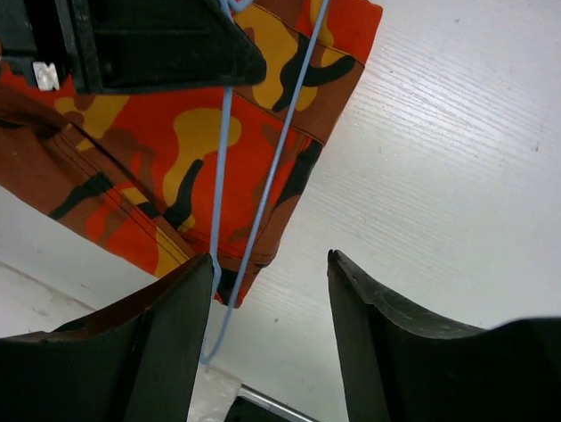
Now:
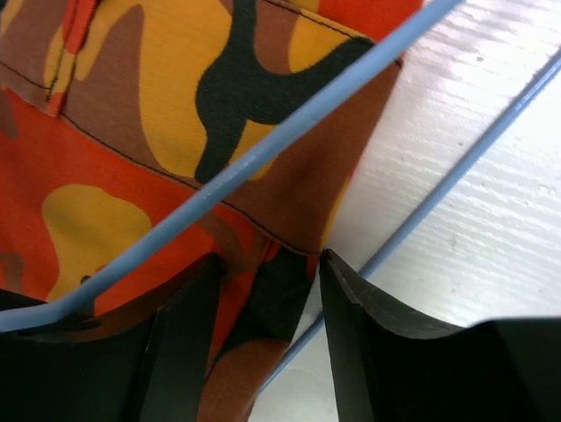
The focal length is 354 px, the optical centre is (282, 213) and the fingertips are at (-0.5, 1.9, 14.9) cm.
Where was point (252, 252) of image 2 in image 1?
[294, 148]
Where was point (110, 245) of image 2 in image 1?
[216, 141]
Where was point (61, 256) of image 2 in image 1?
[182, 149]
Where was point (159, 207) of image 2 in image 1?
[252, 122]
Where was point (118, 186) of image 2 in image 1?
[230, 109]
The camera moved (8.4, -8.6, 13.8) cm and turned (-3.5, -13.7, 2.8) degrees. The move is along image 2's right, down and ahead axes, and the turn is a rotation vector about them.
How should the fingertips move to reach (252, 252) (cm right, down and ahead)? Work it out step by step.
Same point in image 1: (294, 148)
Lens distortion: small
Without the rotation = (294, 148) rotated by (3.5, 13.7, -2.8) degrees = (378, 120)
Disparity in y = 120 − 252 = -132 px
Pixels from centre = 120 − 213 = -93 px
Depth = (focal length × move down − pixels from centre × move ahead) / disparity = (354 × (-8.6) − (-93) × 13.8) / (-132) = (-3044.4 − (-1283.4)) / (-132) = -1761 / (-132) = 13.3 cm
Right of the camera = (x − centre x) × depth / focal length = (252 − 282) × 13.3 / 354 = -1.1 cm
Down from the camera = (y − centre y) × depth / focal length = (252 − 213) × 13.3 / 354 = 1.5 cm
Offset = (right, down, depth) − fingertips = (-1.1, 1.5, 13.3) − (-0.5, 1.9, 14.9) = (-0.6, -0.4, -1.6) cm
Between the fingers? maybe
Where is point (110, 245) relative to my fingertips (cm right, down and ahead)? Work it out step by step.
Same point in image 1: (216, 141)
Lens distortion: small
Without the rotation = (216, 141) rotated by (3.5, 13.7, -2.8) degrees = (297, 121)
Disparity in x = 297 − 110 = 187 px
Pixels from centre = 297 − 282 = 15 px
Depth = (focal length × move right − pixels from centre × move ahead) / disparity = (354 × 8.4 − 15 × 13.8) / 187 = (2973.6 − 207) / 187 = 2766.6 / 187 = 14.8 cm
Right of the camera = (x − centre x) × depth / focal length = (110 − 282) × 14.8 / 354 = -7.2 cm
Down from the camera = (y − centre y) × depth / focal length = (245 − 213) × 14.8 / 354 = 1.3 cm
Offset = (right, down, depth) − fingertips = (-7.2, 1.3, 14.8) − (-0.5, 1.9, 14.9) = (-6.7, -0.6, -0.1) cm
Between the fingers? no
